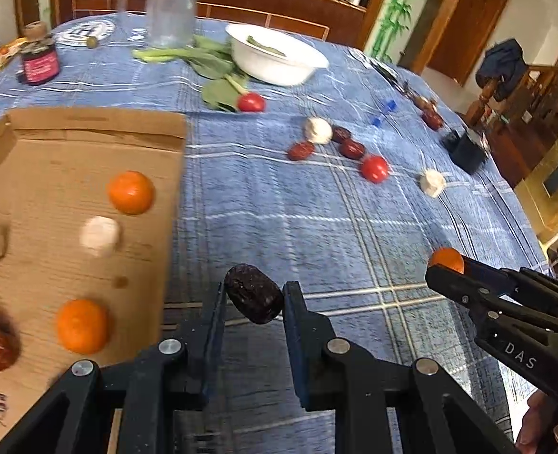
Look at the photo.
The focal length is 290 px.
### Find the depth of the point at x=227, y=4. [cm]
71.9

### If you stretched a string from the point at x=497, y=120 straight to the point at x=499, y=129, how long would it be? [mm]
125

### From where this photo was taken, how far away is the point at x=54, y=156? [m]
0.210

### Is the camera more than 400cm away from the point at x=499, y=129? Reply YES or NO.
NO

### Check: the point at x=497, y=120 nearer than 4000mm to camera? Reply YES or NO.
YES

